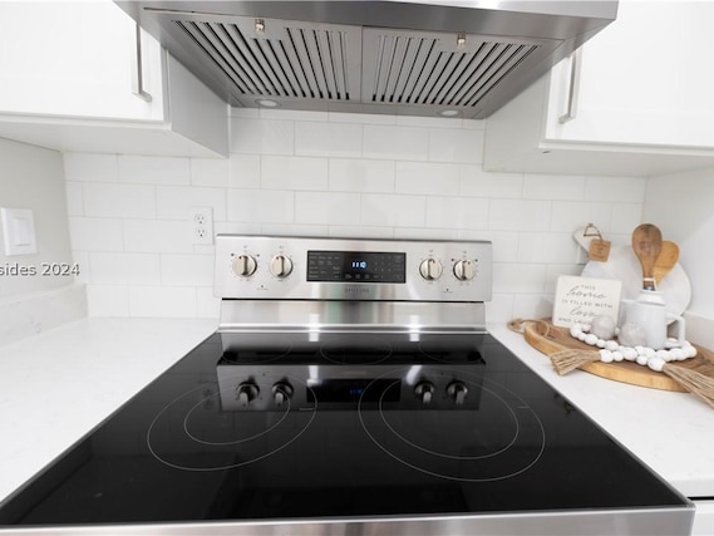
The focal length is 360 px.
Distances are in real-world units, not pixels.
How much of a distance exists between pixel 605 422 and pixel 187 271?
1077 millimetres

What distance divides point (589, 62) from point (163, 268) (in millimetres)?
1181

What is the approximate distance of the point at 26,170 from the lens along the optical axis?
3.06 ft

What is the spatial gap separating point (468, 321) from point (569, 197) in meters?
0.51

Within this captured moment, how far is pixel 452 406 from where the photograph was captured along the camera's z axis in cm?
62

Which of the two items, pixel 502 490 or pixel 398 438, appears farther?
pixel 398 438

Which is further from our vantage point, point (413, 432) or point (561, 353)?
point (561, 353)

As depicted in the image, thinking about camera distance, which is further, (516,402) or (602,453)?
(516,402)

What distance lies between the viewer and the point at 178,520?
15.0 inches

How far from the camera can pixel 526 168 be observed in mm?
1021

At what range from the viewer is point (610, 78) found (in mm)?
707

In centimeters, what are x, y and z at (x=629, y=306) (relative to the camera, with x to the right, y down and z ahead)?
(65, 9, 84)

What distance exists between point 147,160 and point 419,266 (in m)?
0.82

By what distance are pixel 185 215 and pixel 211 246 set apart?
0.11 m

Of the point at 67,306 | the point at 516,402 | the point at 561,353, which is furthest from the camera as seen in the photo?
the point at 67,306

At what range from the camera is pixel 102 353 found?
83 centimetres

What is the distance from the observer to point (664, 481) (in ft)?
1.42

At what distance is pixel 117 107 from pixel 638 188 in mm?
1381

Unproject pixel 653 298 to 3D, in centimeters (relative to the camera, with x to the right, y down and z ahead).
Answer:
(69, 7, 81)

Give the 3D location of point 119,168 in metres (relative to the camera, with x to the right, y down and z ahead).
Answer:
(-0.66, -0.28, 1.04)

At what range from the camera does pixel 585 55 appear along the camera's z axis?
2.30 feet

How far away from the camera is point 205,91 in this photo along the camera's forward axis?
881 millimetres

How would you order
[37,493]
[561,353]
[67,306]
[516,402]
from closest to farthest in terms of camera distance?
[37,493]
[516,402]
[561,353]
[67,306]
